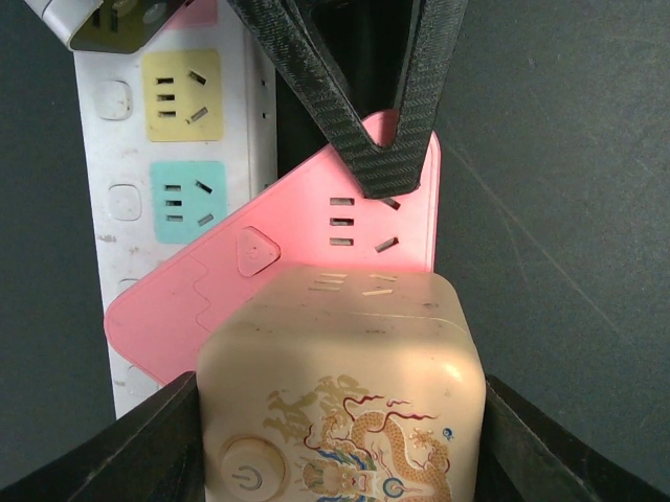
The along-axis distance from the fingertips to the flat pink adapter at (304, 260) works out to 4.5 cm.
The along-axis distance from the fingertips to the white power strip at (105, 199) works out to 9.4 cm.
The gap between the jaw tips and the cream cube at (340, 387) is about 2.3 cm.
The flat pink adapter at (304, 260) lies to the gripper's left.
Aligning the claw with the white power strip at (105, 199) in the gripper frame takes 10.1 cm left and 1.7 cm up.
